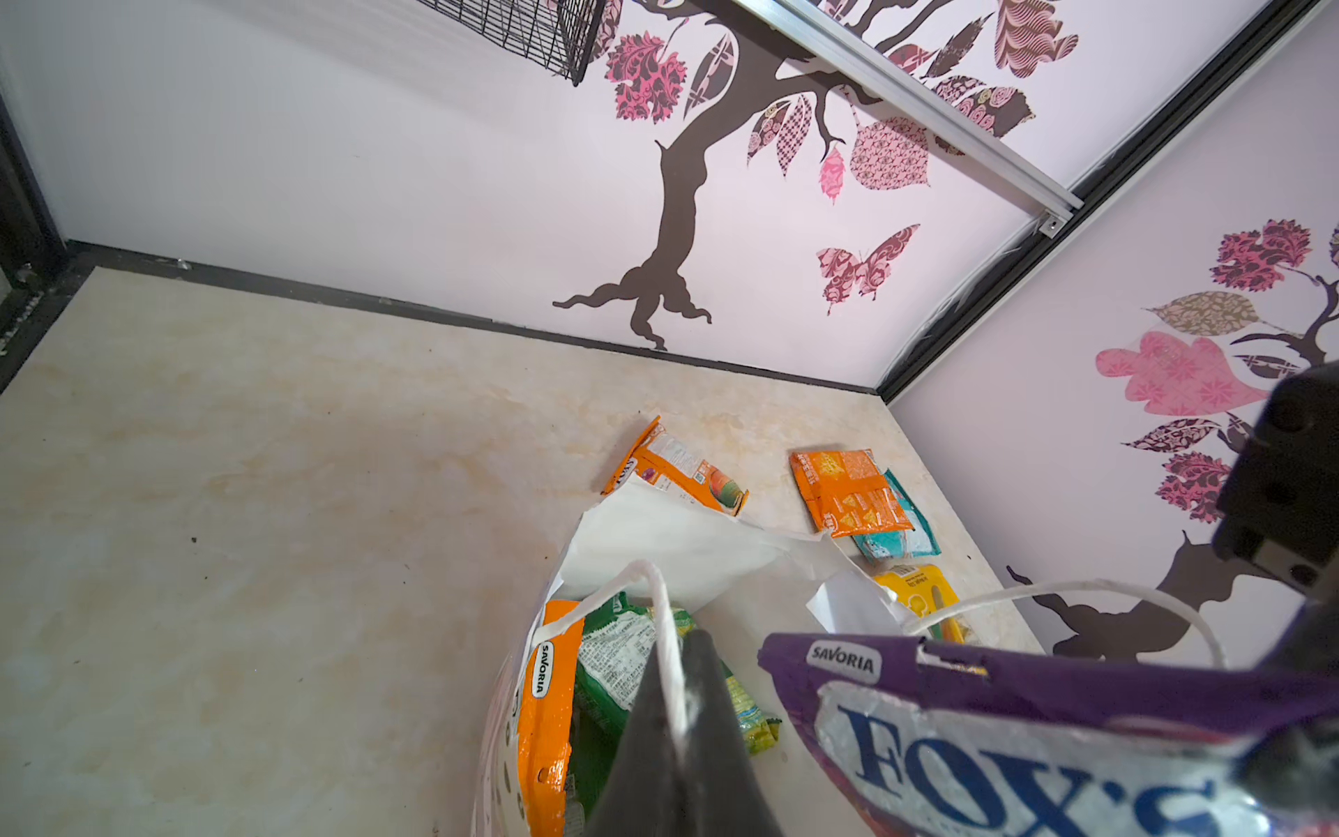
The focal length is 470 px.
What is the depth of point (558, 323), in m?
0.660
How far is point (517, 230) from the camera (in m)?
0.553
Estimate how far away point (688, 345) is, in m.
0.777
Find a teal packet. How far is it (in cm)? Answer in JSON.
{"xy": [890, 545], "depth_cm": 64.4}
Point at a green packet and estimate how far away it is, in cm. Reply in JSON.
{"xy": [621, 629], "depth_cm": 30.0}
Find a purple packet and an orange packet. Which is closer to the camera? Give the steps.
Purple packet: pixel (959, 739), depth ≈ 10.5 cm
Orange packet: pixel (844, 486), depth ≈ 66.4 cm
Comparison: 10.5 < 66.4
Answer: purple packet
